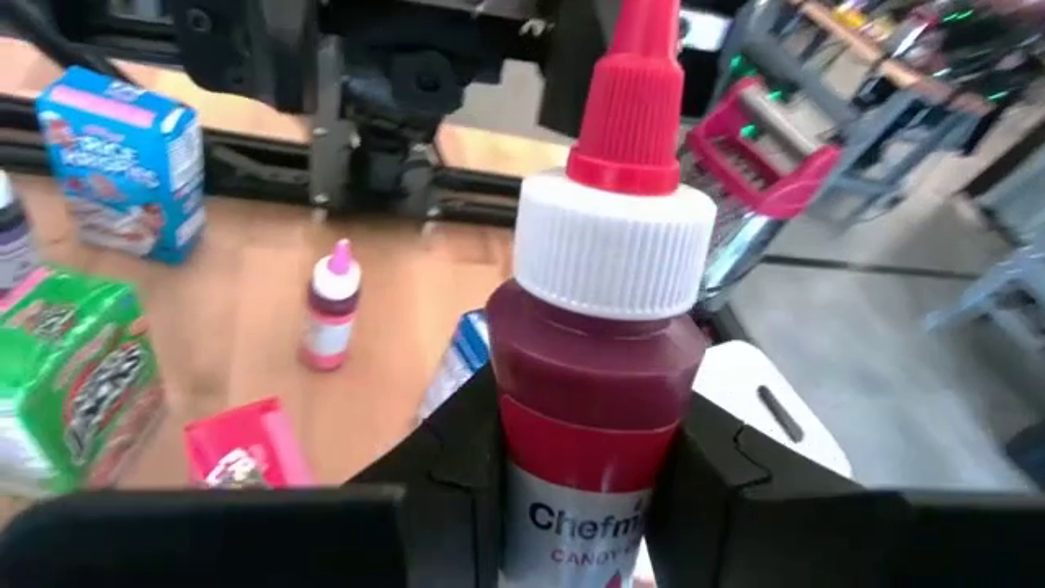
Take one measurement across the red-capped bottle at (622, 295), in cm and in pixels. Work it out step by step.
True span ≈ 2.7 cm
Edges: (501, 287), (695, 301)
Apparent span = √((695 − 501)² + (301 − 287)²) = 195 px
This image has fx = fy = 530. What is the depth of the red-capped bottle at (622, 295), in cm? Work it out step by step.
Distance from the camera = focal length × true span ÷ apparent span = 530 × 2.7 ÷ 195 = 7.3 cm
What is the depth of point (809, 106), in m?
3.376
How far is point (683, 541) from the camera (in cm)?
7.4
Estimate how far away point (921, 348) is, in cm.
254.5
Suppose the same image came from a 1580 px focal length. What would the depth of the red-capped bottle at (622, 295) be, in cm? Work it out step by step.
Distance from the camera = focal length × true span ÷ apparent span = 1580 × 2.7 ÷ 195 = 21.9 cm
